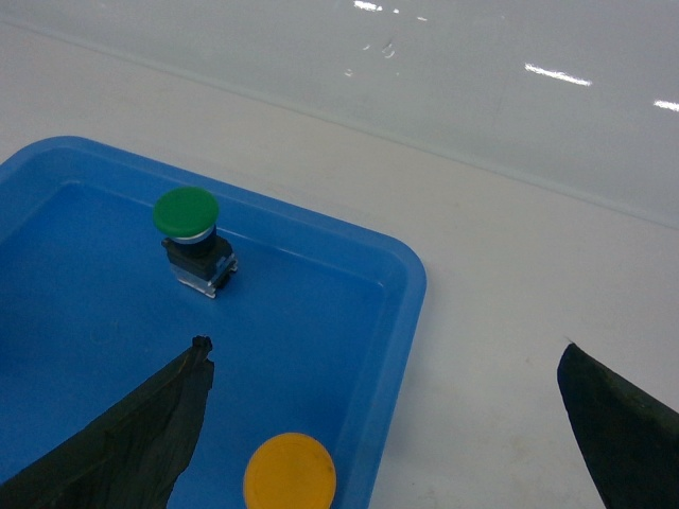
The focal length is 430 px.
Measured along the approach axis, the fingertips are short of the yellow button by 0.035m.
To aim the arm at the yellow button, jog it 0.032m to the left and 0.093m down.
